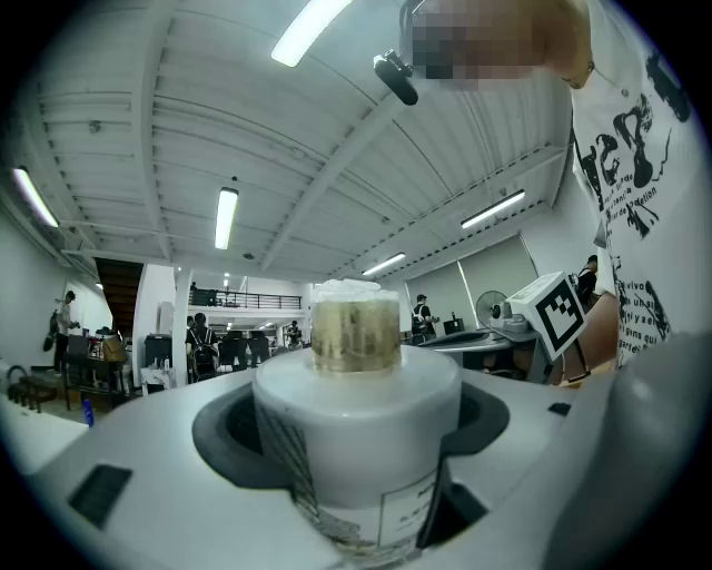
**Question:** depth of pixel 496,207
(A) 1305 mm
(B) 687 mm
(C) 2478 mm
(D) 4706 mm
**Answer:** (C) 2478 mm

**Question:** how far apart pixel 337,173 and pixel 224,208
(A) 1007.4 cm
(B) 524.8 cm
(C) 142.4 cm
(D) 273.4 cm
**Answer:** (C) 142.4 cm

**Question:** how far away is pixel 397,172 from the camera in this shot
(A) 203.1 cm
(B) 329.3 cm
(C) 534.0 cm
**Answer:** (A) 203.1 cm

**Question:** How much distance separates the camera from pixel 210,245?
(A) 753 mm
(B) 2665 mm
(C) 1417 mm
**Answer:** (B) 2665 mm

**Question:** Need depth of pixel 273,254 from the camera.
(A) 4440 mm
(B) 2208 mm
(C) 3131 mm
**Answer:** (C) 3131 mm

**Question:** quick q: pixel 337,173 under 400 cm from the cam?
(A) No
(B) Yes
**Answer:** (B) Yes

